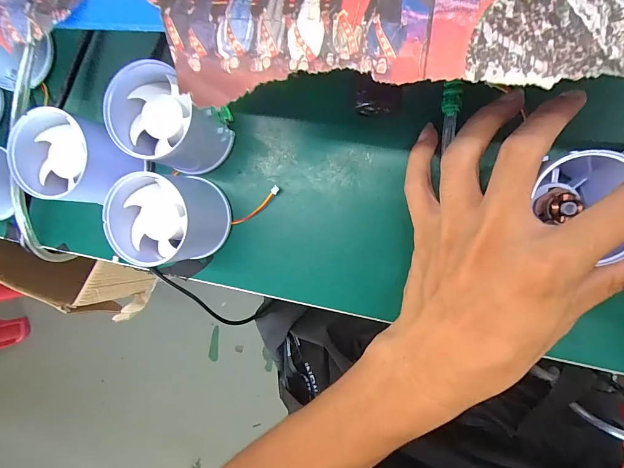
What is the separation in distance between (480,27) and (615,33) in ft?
0.13

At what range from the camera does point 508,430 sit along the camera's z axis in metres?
0.31

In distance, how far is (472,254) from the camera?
0.16 metres

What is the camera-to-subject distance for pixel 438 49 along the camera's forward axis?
0.11 m

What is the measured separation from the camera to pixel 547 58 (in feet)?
0.35

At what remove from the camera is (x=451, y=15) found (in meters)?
0.11

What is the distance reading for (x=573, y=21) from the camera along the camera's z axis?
108mm

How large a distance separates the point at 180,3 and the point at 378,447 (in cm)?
23.3

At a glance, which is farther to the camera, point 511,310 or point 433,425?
point 433,425

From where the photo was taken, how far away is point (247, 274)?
24.1 centimetres

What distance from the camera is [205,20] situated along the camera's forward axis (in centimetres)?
12.6

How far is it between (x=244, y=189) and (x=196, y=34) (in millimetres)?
116

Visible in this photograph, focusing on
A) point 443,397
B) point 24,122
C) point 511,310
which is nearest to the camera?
point 511,310

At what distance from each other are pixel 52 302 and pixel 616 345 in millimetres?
785

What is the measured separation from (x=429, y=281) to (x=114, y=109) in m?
0.19

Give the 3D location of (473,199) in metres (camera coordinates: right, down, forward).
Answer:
(0.078, -0.017, 0.168)

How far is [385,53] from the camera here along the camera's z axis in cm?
11.7

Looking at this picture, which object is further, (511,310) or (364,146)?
(364,146)

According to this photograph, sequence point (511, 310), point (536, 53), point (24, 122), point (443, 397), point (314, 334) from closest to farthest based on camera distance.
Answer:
point (536, 53)
point (511, 310)
point (443, 397)
point (24, 122)
point (314, 334)

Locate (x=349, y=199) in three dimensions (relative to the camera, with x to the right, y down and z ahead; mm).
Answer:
(24, -22, 222)

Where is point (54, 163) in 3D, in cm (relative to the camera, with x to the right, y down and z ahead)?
(-15.8, -4.3, 21.4)

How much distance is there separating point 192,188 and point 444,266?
160 mm

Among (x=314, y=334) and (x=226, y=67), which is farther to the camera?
(x=314, y=334)
